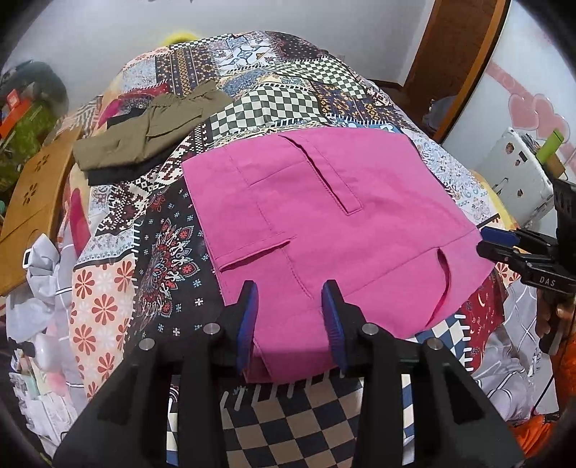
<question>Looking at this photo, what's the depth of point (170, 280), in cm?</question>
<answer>~14.8 centimeters</answer>
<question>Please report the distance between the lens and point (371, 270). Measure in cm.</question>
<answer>~13.0 centimeters</answer>
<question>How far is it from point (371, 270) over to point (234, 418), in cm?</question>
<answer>~12.1 centimeters</answer>
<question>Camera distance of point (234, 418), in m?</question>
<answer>~0.085 meters</answer>
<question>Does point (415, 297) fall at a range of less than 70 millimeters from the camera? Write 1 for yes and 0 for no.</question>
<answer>0</answer>
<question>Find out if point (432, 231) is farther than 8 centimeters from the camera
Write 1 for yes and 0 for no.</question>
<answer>1</answer>
